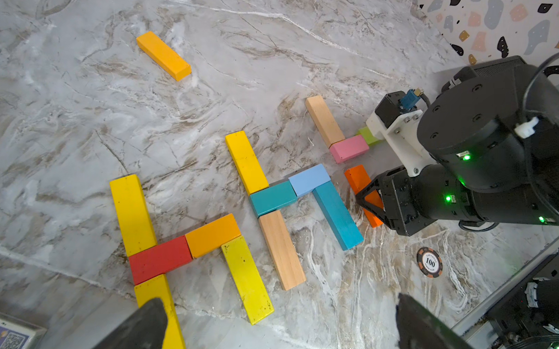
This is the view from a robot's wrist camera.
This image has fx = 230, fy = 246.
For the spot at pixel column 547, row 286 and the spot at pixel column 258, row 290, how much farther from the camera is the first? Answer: 5.9 centimetres
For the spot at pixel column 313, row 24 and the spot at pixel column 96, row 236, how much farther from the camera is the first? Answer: 23.9 centimetres
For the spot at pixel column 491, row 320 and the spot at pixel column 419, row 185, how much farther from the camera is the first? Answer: 7.0 centimetres
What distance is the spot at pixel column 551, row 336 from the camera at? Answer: 30.7 centimetres
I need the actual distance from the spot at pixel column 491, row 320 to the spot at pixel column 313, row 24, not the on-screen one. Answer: 57.0 centimetres
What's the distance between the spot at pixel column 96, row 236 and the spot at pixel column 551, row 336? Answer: 59.0 centimetres
